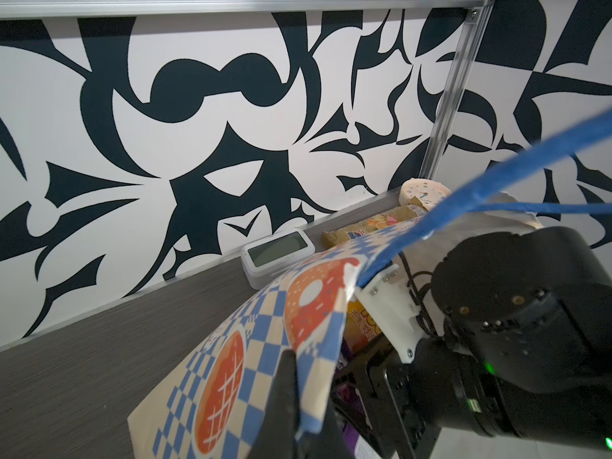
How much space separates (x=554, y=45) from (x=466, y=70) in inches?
6.95

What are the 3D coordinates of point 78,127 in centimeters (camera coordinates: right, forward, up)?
(-31.0, 32.9, 12.9)

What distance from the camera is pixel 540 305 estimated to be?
112 mm

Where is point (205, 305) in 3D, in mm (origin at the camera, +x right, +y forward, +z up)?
(-180, 452, -127)

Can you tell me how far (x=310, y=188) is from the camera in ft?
2.07

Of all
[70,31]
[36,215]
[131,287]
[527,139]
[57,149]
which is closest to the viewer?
[70,31]

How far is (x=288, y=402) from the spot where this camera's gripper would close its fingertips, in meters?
0.03

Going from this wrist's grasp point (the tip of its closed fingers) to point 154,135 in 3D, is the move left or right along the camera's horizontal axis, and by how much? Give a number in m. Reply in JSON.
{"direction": "left", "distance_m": 0.233}

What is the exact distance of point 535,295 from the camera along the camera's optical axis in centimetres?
11.1

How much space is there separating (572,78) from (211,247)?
803 millimetres

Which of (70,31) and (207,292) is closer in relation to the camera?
(70,31)

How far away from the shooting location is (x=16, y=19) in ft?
0.80

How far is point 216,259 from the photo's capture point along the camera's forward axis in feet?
1.87

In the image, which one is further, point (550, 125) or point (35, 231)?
point (550, 125)

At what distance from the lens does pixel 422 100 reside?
2.292ft

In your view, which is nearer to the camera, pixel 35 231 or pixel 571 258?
pixel 571 258

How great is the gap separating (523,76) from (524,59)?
0.03m

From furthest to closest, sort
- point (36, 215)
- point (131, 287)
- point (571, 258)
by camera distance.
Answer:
point (131, 287) > point (36, 215) > point (571, 258)

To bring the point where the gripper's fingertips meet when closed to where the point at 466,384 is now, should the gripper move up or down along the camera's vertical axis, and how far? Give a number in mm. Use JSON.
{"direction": "down", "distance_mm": 42}

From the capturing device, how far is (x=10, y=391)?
0.34 metres

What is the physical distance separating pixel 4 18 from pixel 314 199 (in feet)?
1.78

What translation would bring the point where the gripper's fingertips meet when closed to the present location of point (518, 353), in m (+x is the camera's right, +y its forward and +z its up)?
(0.100, 0.025, -0.005)

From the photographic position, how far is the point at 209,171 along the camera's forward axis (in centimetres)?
46.3

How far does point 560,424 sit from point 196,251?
1.753ft

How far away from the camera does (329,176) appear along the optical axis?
0.65m

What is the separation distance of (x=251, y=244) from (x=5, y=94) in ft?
1.23

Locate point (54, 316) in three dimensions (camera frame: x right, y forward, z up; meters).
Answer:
(-0.443, 0.434, -0.142)
